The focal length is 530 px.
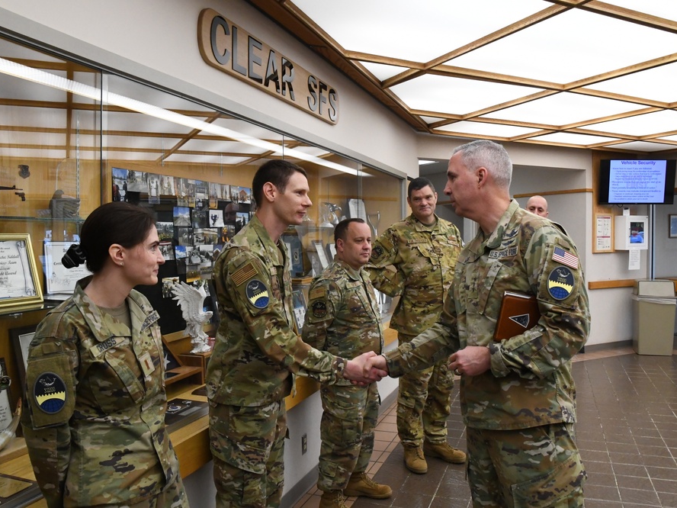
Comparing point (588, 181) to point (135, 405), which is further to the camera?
point (588, 181)

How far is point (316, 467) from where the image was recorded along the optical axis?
3.57 meters

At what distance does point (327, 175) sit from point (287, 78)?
38.5 inches

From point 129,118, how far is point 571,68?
3482 millimetres

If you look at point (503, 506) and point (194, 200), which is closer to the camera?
point (503, 506)

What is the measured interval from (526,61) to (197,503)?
3.74 m

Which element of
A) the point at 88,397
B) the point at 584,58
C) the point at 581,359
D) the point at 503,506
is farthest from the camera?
the point at 581,359

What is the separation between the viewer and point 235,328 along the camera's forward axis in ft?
7.16

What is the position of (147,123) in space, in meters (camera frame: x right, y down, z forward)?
(-0.87, -0.59, 2.38)

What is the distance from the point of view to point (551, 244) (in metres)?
1.80

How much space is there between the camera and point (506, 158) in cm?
206

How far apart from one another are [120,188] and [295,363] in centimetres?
105

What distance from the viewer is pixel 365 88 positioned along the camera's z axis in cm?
494

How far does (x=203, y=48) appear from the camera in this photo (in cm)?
267

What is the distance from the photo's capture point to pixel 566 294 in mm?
1757

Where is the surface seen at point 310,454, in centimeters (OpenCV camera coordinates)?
(-19, 135, 352)

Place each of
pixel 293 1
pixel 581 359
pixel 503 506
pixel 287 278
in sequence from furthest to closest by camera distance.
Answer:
pixel 581 359 > pixel 293 1 > pixel 287 278 > pixel 503 506

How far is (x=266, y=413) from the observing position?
218 cm

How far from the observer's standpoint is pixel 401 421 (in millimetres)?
3870

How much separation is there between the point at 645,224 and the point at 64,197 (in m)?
9.17

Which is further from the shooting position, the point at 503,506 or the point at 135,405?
the point at 503,506

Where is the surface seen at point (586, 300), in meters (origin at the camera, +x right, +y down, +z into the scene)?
(0.87, 0.16, 1.85)

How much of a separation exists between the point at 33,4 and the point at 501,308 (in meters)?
1.89
